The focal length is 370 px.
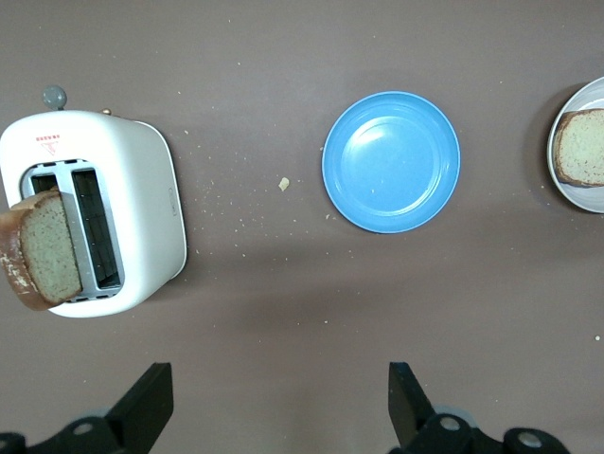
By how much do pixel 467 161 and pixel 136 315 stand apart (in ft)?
1.833

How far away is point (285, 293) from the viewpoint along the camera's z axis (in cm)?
57.3

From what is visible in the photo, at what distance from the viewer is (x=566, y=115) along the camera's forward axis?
0.524 meters

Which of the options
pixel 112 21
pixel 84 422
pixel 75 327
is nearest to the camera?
pixel 84 422

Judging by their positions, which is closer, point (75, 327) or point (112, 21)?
point (112, 21)

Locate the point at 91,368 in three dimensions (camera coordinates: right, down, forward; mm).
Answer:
(-338, 227, 585)

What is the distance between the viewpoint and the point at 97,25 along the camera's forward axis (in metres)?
0.504

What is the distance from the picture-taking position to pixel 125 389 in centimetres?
59.2

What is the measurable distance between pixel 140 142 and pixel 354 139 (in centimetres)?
28.3

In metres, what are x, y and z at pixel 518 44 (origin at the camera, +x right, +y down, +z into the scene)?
(0.310, -0.262, 0.520)

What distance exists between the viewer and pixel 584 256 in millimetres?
573

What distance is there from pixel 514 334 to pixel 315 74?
0.517 m

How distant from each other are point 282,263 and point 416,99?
0.305 metres

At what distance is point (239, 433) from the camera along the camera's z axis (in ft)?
2.006

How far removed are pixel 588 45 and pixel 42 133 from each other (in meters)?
0.709

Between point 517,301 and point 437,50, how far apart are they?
1.337ft

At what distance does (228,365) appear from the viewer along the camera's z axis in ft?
1.937

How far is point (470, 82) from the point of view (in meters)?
0.527

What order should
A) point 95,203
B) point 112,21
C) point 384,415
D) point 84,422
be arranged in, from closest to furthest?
point 84,422, point 95,203, point 112,21, point 384,415

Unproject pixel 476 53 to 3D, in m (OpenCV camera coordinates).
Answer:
(0.250, -0.248, 0.521)

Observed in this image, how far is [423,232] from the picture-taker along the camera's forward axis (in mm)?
562

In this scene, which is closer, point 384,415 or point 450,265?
point 450,265
